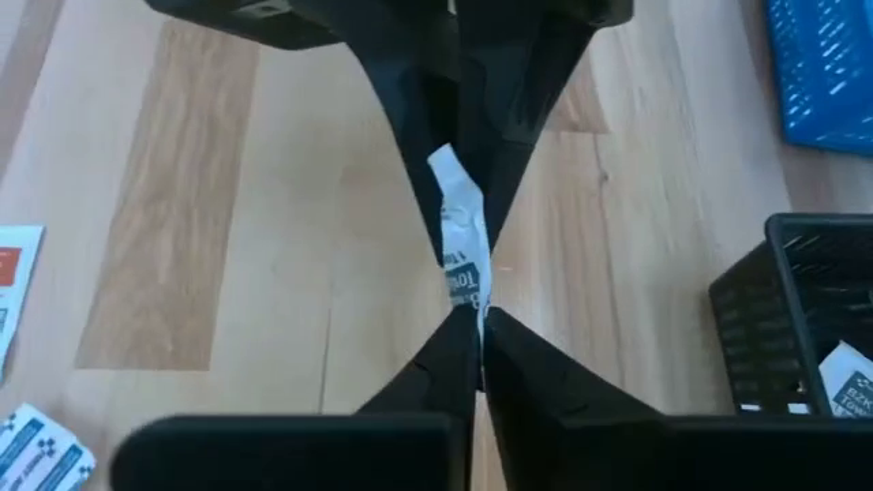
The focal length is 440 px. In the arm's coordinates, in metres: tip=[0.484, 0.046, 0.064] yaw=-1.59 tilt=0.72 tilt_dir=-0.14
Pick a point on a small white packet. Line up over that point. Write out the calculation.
Small white packet: at (465, 247)
Where the gripper would land: (443, 354)
Error right in the picture ≈ -0.003 m
Error up in the picture ≈ 0.018 m
Picture right, in the arm's axes = (cos(yaw), sin(yaw)) = (cos(-1.59), sin(-1.59)) = (-0.019, -1.000)
Picture up, in the arm's axes = (-sin(yaw), cos(yaw)) = (1.000, -0.019)
Move = error right × picture right + error up × picture up = -0.003 × (-0.019, -1.000) + 0.018 × (1.000, -0.019) = (0.018, 0.003) m
New position = tip + move = (0.484, 0.046) + (0.018, 0.003) = (0.502, 0.049) m
Distance to move = √(0.018² + 0.003²) = 0.018 m
Already lined up (within 0.02 m)? 0.018 < 0.02, so yes
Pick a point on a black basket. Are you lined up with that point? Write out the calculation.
Black basket: at (793, 295)
Where the gripper would land: (443, 354)
Error right in the picture ≈ 0.107 m
Error up in the picture ≈ 0.014 m
Picture right, in the arm's axes = (cos(yaw), sin(yaw)) = (cos(-1.59), sin(-1.59)) = (-0.019, -1.000)
Picture up, in the arm's axes = (-sin(yaw), cos(yaw)) = (1.000, -0.019)
Move = error right × picture right + error up × picture up = 0.107 × (-0.019, -1.000) + 0.014 × (1.000, -0.019) = (0.012, -0.107) m
New position = tip + move = (0.484, 0.046) + (0.012, -0.107) = (0.496, -0.061) m
Distance to move = √(0.012² + (-0.107)²) = 0.108 m
Lined up (within 0.02 m)? 0.108 ≥ 0.02, so no
